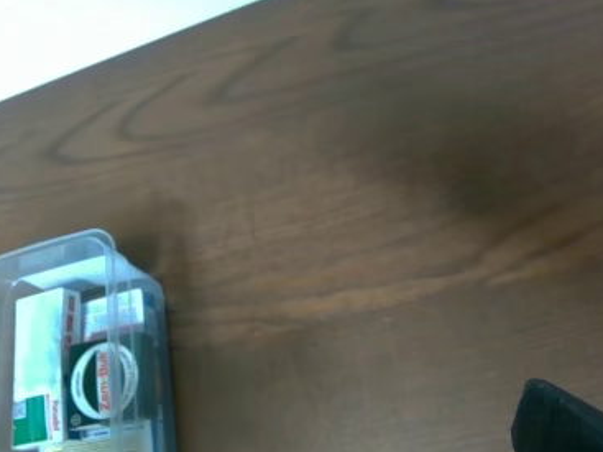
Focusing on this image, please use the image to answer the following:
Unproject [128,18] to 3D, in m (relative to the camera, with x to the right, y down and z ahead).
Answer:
(-0.182, -0.218, 0.545)

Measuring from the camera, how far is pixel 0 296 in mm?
417

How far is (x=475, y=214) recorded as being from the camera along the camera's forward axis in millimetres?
422

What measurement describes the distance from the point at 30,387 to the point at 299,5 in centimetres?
43.4

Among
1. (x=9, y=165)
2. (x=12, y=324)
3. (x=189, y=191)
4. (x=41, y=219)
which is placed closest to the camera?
(x=12, y=324)

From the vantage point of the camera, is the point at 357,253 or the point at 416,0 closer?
the point at 357,253

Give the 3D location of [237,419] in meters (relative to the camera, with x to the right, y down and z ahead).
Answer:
(-0.050, 0.150, 0.410)

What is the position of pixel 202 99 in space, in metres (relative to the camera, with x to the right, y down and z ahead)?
(-0.101, -0.128, 0.534)

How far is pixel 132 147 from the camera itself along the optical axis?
1.759 feet

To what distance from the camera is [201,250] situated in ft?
1.55

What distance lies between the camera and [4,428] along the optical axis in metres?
0.41

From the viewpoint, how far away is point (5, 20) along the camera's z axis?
514 millimetres

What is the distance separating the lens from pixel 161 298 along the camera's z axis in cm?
45.7

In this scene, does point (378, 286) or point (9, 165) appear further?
point (9, 165)

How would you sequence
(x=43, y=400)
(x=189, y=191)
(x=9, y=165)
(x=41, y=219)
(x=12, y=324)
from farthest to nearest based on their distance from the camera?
(x=9, y=165) → (x=41, y=219) → (x=189, y=191) → (x=12, y=324) → (x=43, y=400)

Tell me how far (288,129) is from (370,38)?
11.6 centimetres

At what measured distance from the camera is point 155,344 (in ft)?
1.40

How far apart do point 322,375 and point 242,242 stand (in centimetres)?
13.3

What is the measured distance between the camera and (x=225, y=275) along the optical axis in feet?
1.50

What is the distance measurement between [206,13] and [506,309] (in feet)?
1.36

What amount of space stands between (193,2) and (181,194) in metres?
0.21

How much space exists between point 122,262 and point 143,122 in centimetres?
18.4

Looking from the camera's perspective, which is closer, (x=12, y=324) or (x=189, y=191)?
(x=12, y=324)
